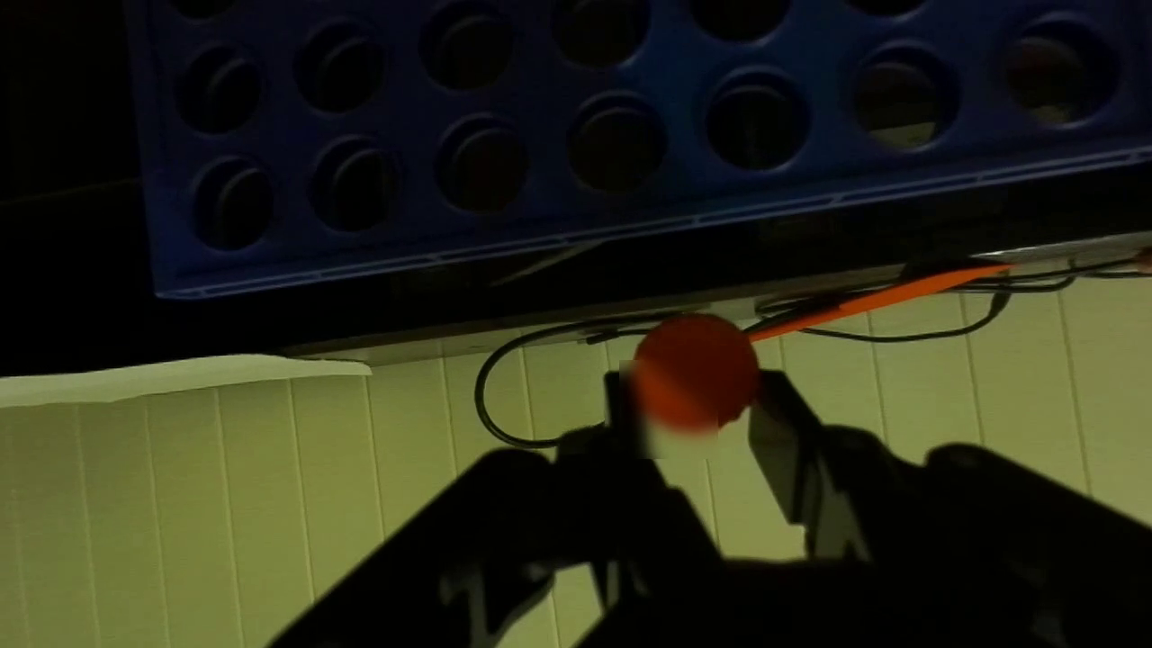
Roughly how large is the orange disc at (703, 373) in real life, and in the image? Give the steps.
True size ≈ 3.0 cm
Endpoints: (633, 373), (759, 373)
Apparent size = 759 − 633 = 126 px
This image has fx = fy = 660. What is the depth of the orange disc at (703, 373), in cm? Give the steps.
Distance from the camera = focal length × true size ÷ apparent size = 660 × 3.0 ÷ 126 = 15.7 cm
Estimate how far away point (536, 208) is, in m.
0.17
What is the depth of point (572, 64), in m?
0.16
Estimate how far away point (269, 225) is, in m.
0.17
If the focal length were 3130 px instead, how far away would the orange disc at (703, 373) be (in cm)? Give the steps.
Distance from the camera = focal length × true size ÷ apparent size = 3130 × 3.0 ÷ 126 = 74.5 cm
